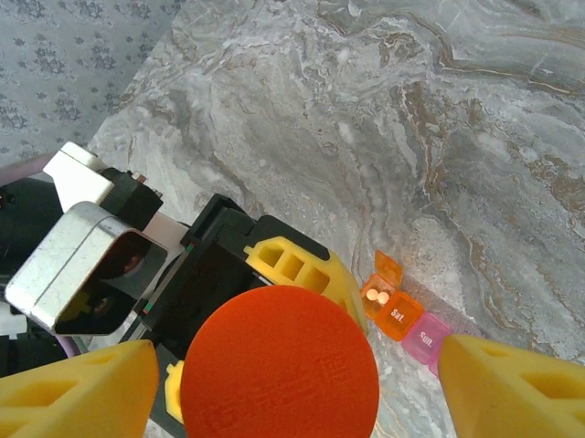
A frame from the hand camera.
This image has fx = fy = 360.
<question>distance left right from fingers to the containers @ (x=402, y=315)? Give it in cm.</question>
<answer>Right by 9.8 cm.</answer>
<question>In gripper-forward terms, how far away is the containers @ (x=402, y=315) from the tips? Give it in cm.</question>
<answer>18.4 cm.</answer>
